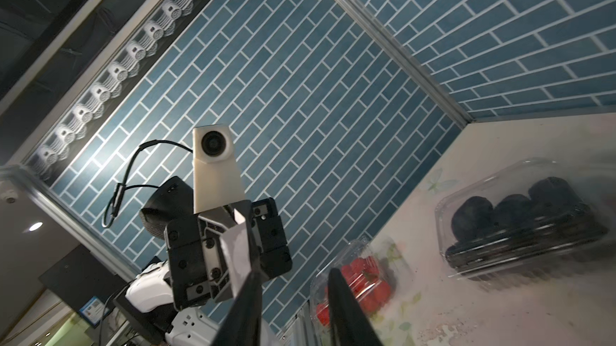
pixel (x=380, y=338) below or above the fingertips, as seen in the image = Below
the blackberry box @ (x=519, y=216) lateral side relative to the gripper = Right
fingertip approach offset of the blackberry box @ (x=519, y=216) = 20.5 cm
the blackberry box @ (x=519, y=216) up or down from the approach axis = Down
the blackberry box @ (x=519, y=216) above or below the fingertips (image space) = Above
